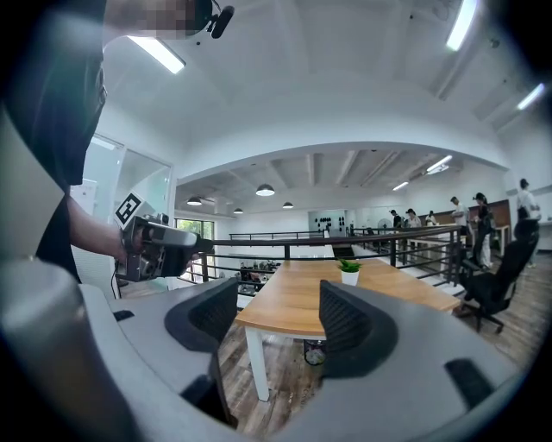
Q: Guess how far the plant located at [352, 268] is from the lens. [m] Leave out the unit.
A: 0.669
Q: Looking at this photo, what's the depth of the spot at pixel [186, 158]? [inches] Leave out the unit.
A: 85.5
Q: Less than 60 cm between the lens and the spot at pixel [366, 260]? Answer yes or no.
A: No
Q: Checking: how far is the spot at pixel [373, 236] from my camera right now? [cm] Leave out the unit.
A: 128.7
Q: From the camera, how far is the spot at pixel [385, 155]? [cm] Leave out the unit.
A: 362.7
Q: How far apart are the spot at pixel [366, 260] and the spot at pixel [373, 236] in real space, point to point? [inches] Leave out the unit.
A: 12.2
